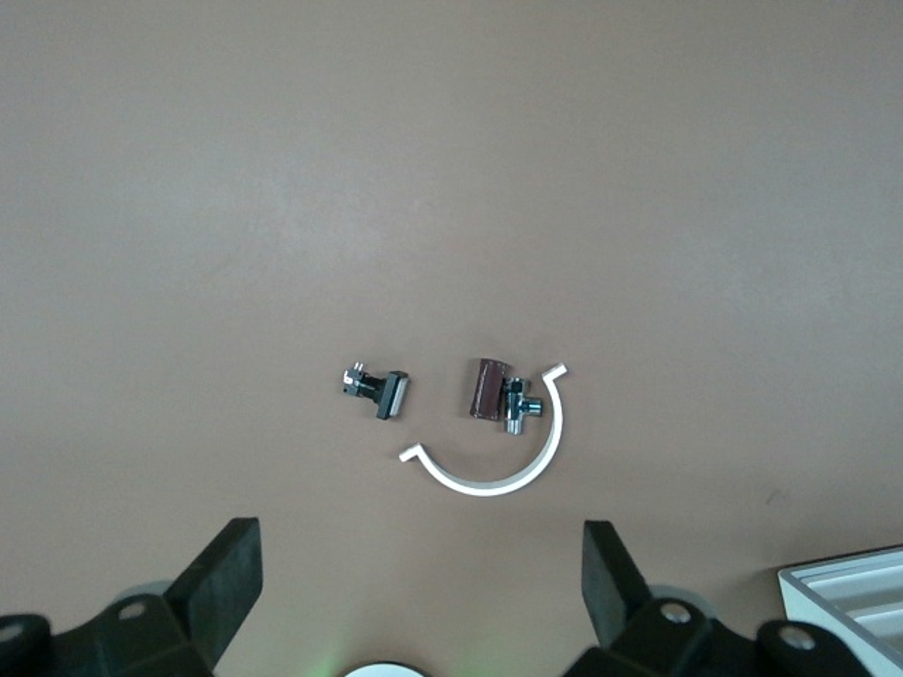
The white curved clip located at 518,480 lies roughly 16.7 inches from the fingertips.
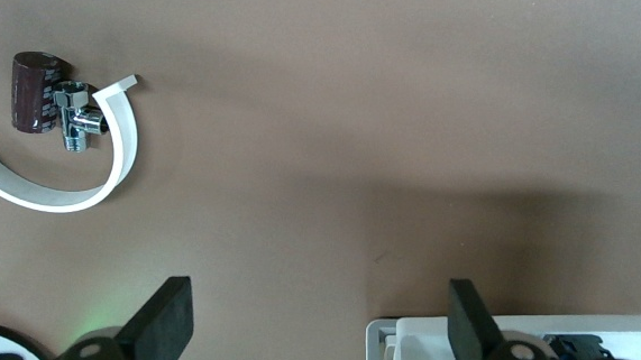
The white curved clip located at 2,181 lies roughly 14.7 inches from the fingertips.
